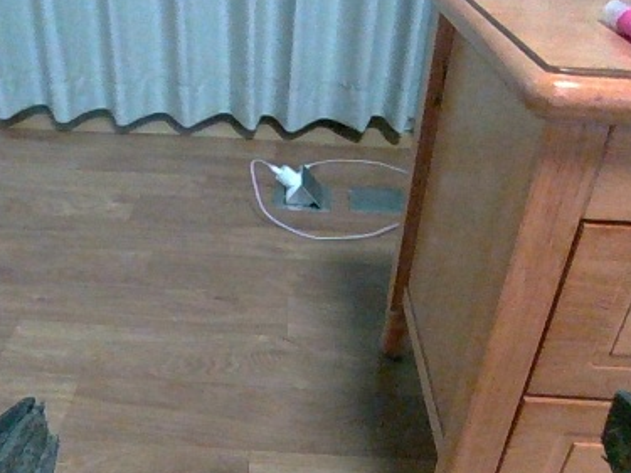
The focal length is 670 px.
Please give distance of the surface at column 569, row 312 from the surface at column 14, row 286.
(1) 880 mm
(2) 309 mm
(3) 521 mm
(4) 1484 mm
(1)
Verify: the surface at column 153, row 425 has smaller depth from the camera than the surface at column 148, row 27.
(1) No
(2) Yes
(2)
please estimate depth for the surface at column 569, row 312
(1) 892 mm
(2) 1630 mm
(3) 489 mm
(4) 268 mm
(3)
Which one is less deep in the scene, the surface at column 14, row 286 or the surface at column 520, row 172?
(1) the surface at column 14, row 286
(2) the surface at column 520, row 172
(2)
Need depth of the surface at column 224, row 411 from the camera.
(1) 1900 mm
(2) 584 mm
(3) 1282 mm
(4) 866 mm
(4)
